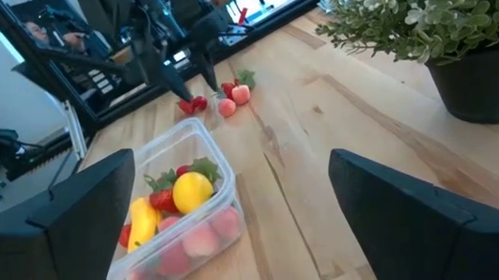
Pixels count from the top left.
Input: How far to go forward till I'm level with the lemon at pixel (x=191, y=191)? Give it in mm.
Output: Around 172 millimetres to go.
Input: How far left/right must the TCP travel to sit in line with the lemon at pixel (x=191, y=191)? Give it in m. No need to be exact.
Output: 0.03 metres to the left, roughly.
